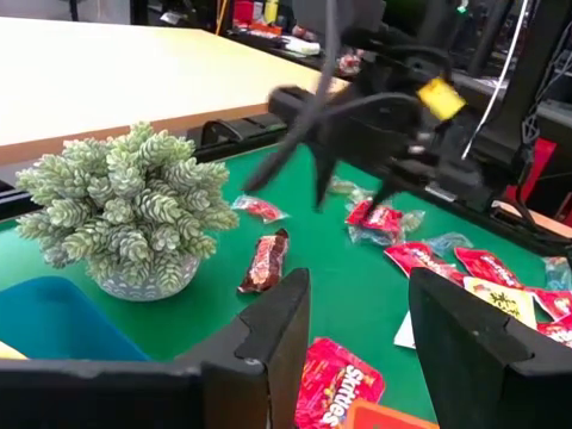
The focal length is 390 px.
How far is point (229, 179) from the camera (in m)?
0.57
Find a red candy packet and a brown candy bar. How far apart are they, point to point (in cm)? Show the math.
Red candy packet: at (410, 255), depth ≈ 48.9 cm
Brown candy bar: at (265, 272), depth ≈ 38.8 cm
Gap across the image ≈ 17.2 cm
Depth gap = 48.9 - 38.8 = 10.1 cm
Straight-line distance = √(gap across the image² + depth gap²) = √(17.2² + 10.1²) = 19.9 cm
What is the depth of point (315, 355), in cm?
32.3
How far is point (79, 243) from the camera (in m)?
0.25
